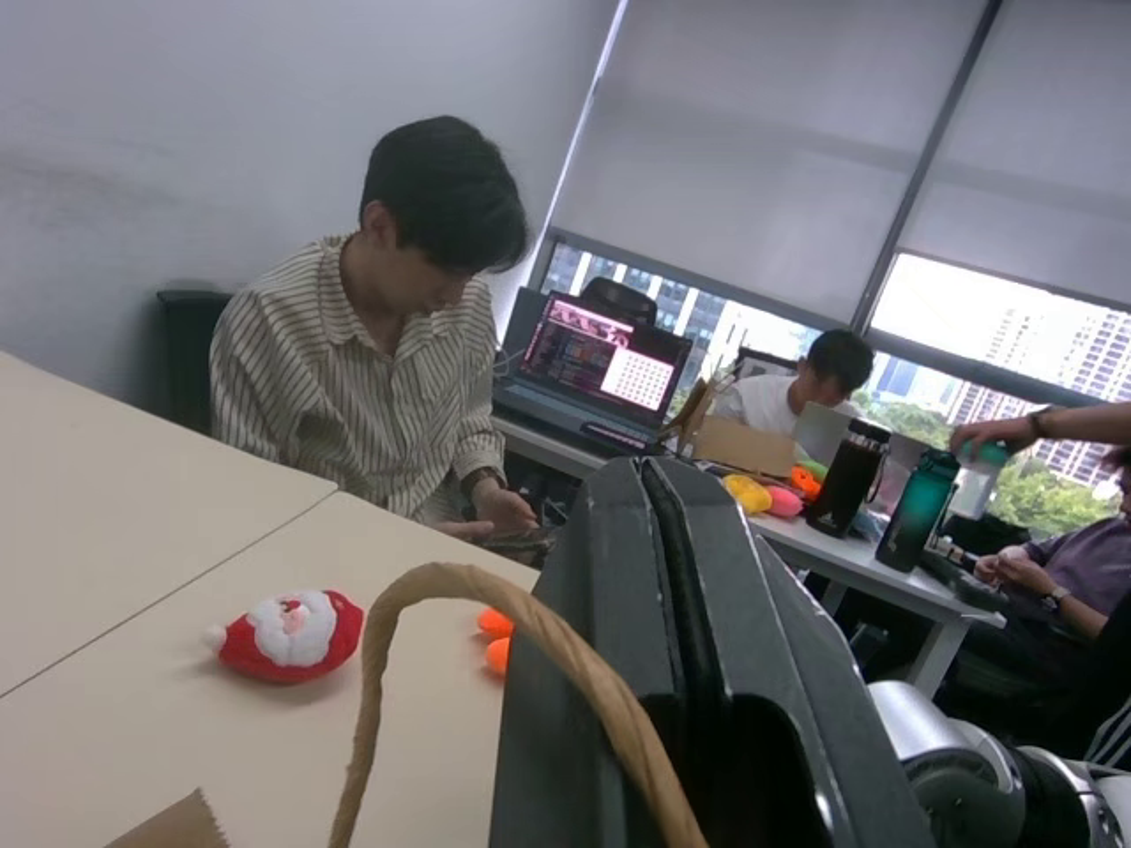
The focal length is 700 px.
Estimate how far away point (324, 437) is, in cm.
107.6
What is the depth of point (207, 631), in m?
0.408
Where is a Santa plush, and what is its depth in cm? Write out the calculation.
Position in the image: (296, 636)
Edge pixels: (270, 600), (310, 679)
Span in the image = √((310 − 270)² + (679 − 600)²) = 89 px
Real span ≈ 5.4 cm
Depth = focal length × real span / span in the image = 700 × 5.4 / 89 = 42.5 cm
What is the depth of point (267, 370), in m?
1.032
